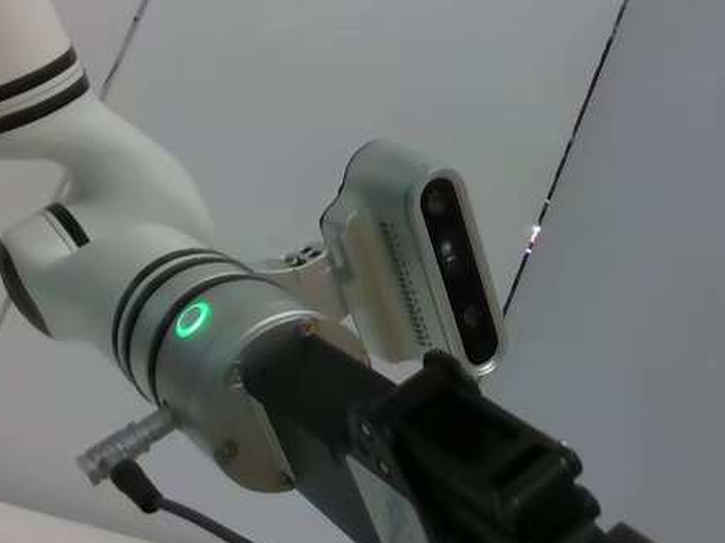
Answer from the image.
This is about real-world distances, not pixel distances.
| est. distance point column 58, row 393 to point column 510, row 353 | 38.6 cm |
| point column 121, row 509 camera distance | 82.6 cm |
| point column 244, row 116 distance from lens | 83.4 cm |
